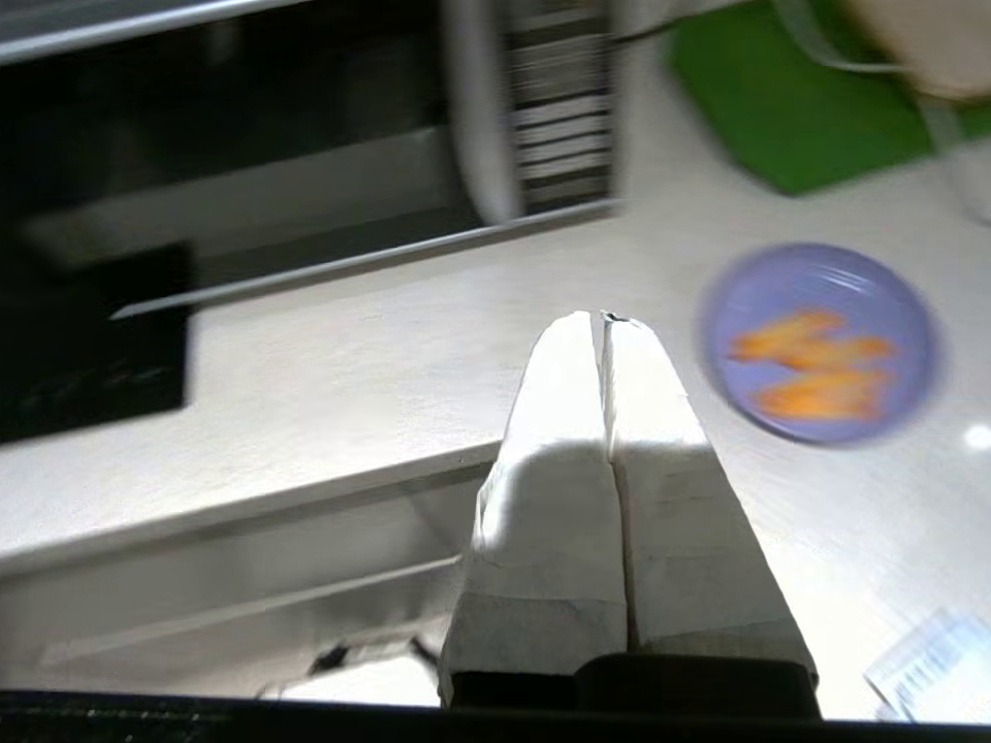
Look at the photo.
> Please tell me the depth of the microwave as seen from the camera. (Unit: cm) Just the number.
48.0
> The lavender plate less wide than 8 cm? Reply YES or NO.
NO
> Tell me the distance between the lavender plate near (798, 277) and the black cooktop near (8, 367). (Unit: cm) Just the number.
78.6
